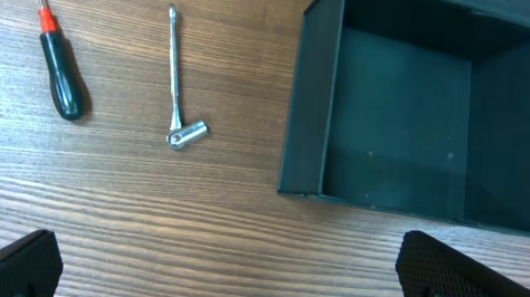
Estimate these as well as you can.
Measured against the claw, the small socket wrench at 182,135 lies left.
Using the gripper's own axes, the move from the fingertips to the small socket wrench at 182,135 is 4.1 cm left, 7.5 cm down and 19.9 cm forward.
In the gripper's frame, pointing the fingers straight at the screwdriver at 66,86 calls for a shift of 13.2 cm left and 3.2 cm down.
